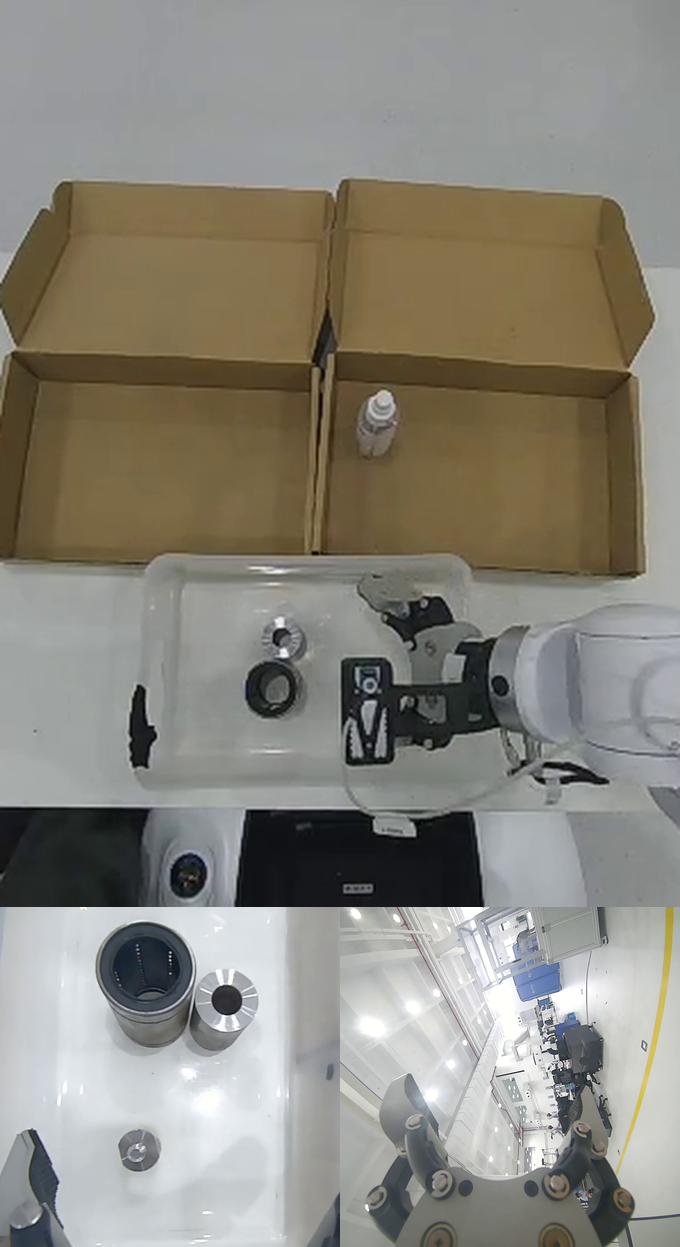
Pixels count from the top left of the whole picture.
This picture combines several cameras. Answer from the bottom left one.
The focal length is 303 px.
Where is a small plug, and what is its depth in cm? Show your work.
Pixel: (139, 1152)
Opposite edges: (135, 1129), (144, 1170)
Size in the image = sqrt((144 - 135)**2 + (1170 - 1129)**2) = 42 px
Physical size ~ 2.5 cm
Depth = focal length * physical size / size in the image = 303 * 2.5 / 42 = 18.0 cm
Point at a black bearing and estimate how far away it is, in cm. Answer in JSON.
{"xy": [146, 979], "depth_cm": 19.1}
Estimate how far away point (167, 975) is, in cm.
18.3
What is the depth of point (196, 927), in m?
0.229
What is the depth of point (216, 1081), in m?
0.229
